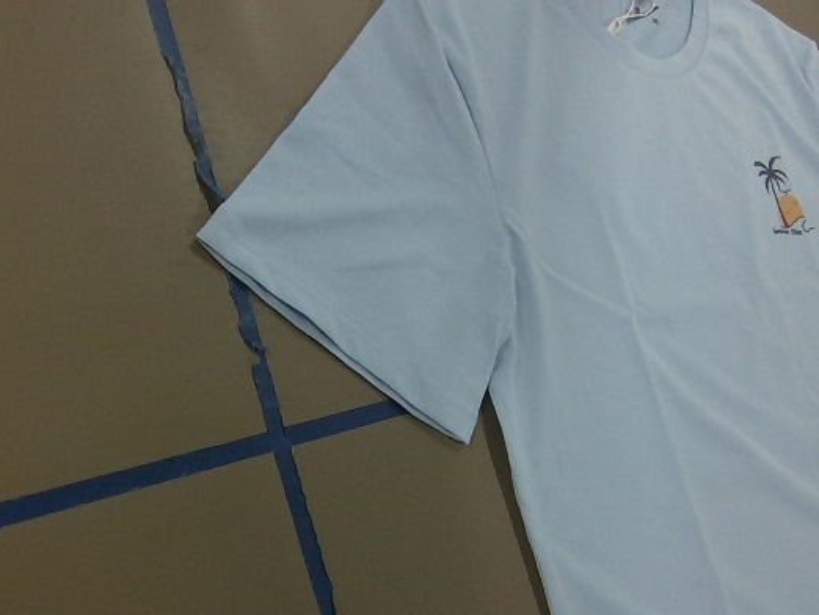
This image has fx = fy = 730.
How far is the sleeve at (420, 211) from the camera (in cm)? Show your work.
Real size ≈ 16.1 cm
Edges: (298, 113), (513, 286)
Size in pixels = √((513 - 298)² + (286 - 113)²) = 276 px
Distance from the camera = focal length · real size / size in pixels = 730 · 16.1 / 276 = 42.6 cm
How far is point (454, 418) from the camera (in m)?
0.395
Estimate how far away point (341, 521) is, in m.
0.356
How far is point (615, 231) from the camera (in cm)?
49.3
